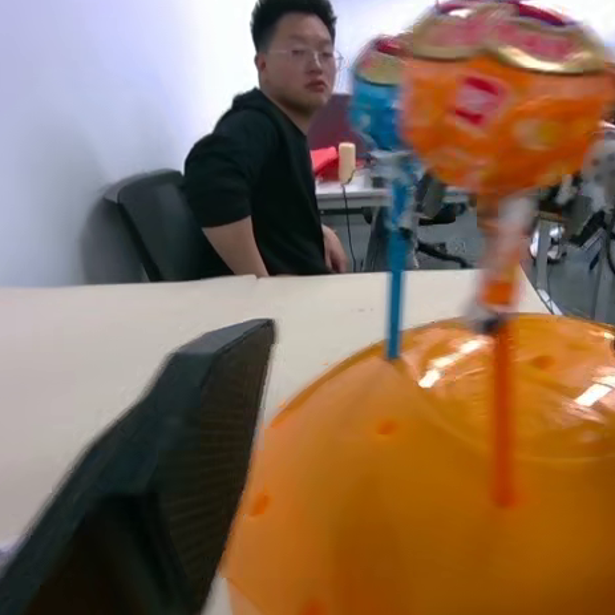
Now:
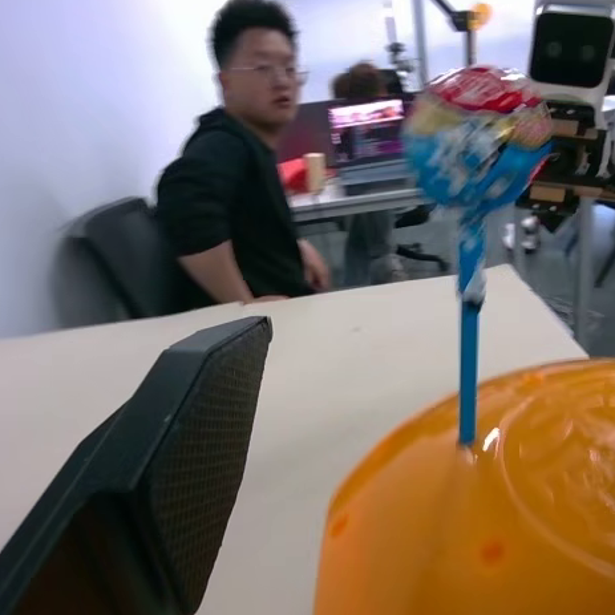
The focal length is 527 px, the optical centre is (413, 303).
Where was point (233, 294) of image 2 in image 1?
[249, 267]
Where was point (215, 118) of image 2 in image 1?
[250, 99]
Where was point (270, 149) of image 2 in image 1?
[301, 133]
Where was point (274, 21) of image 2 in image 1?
[313, 7]
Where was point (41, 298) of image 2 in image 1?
[72, 254]
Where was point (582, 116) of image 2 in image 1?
moved
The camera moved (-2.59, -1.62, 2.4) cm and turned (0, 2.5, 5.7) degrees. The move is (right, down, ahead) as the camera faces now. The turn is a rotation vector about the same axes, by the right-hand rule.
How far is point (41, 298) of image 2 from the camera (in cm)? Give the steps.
In image 1: (72, 254)
Lens distortion: small
Without the rotation = (72, 254) rotated by (0, -2.5, -5.7) degrees = (35, 289)
Shift in y = 289 - 298 = -9 px, too small to triangulate
Depth by eye ~ 88.9 cm
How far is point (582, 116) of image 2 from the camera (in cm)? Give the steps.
In image 1: it moved, so can't triangulate
Depth by eye ~ 30.0 cm
